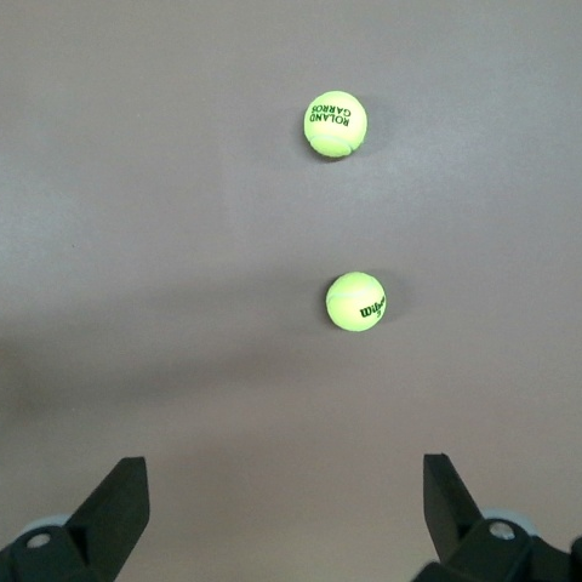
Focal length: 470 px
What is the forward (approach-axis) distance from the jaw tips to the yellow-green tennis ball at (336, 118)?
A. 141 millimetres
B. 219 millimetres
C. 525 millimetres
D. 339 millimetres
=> D. 339 millimetres
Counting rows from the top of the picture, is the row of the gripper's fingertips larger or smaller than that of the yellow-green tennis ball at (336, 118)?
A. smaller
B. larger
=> B. larger
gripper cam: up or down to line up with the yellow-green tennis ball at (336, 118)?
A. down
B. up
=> B. up
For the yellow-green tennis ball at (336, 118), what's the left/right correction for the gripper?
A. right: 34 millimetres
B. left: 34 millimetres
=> A. right: 34 millimetres
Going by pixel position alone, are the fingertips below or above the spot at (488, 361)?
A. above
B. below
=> B. below
